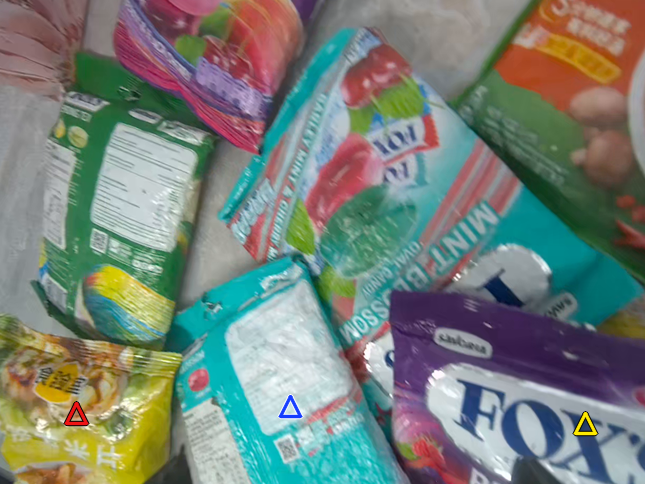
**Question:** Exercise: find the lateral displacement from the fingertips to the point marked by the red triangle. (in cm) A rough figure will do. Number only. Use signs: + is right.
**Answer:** -16

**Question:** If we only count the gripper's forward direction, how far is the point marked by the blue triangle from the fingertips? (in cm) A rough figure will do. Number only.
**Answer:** 7

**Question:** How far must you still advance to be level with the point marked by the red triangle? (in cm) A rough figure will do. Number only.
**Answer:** 9

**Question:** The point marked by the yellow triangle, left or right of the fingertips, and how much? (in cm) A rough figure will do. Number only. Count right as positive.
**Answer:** 8

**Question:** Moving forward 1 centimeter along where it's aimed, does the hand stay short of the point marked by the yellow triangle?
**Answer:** yes

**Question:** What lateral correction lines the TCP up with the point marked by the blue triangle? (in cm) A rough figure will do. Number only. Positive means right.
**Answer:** -3

